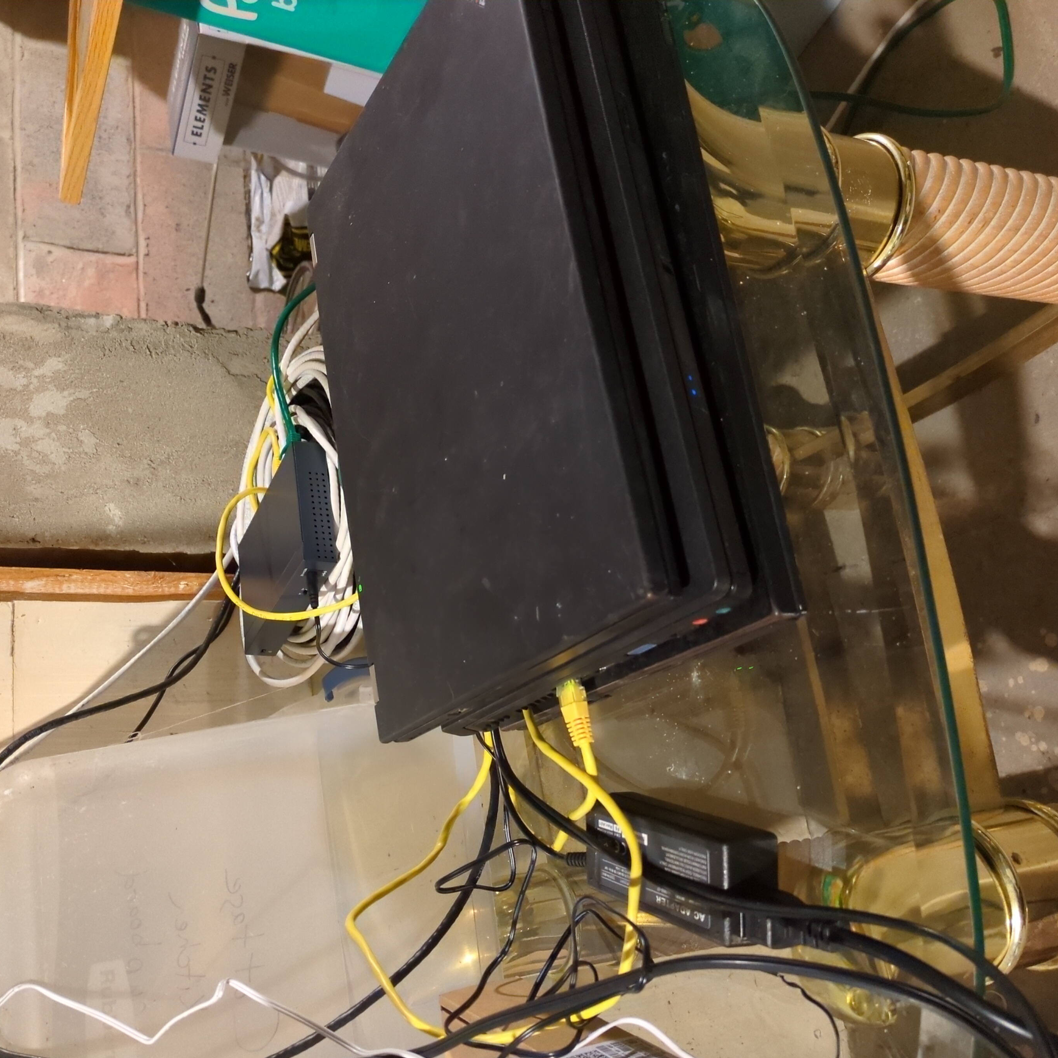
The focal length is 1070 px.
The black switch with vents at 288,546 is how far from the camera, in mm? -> about 771 mm
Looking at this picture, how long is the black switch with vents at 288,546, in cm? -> about 16.1 cm
